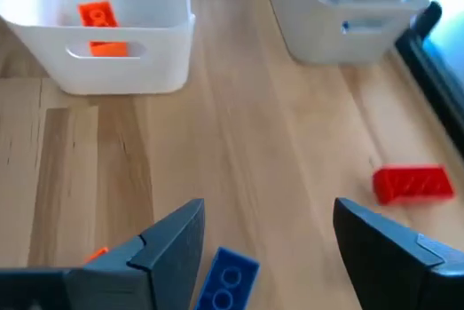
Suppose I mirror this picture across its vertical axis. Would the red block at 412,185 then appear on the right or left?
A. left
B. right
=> A.
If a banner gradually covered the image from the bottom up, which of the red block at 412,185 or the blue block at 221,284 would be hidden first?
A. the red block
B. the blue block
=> B.
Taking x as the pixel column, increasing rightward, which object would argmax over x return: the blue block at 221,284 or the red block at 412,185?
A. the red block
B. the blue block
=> A.
